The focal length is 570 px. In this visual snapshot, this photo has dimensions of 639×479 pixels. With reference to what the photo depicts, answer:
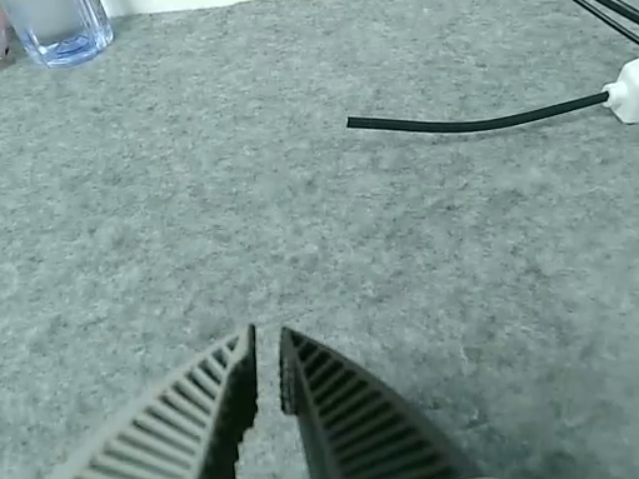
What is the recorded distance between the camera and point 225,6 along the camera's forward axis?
366 mm

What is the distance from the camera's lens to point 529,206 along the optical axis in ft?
0.763

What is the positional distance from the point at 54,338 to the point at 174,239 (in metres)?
0.061

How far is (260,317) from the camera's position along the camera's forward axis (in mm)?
213

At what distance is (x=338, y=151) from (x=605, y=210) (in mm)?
115

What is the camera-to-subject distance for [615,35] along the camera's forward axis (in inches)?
11.88

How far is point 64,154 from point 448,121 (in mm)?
195

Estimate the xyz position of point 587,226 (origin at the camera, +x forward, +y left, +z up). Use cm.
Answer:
(22.5, -10.4, 0.5)

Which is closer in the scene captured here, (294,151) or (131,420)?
(131,420)

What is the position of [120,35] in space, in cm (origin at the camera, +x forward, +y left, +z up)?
(36.3, 12.8, 13.1)

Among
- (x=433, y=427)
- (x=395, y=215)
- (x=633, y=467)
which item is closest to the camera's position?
(x=433, y=427)

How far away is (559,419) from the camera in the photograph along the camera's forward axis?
0.182 metres

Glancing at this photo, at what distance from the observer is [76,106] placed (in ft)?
1.048

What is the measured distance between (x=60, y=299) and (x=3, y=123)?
0.468 feet

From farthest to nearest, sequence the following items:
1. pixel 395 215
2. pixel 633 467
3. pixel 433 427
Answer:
pixel 395 215 > pixel 633 467 > pixel 433 427

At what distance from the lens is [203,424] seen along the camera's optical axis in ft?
0.300

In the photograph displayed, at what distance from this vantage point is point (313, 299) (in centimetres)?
21.6

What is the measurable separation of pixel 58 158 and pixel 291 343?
22.4 cm

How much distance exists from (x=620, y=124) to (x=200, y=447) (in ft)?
0.797

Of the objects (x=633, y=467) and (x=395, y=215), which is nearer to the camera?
(x=633, y=467)

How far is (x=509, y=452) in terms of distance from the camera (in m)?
0.179

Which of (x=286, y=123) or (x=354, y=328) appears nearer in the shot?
(x=354, y=328)

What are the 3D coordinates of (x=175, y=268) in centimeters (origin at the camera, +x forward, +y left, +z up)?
(23.4, 6.0, -1.2)
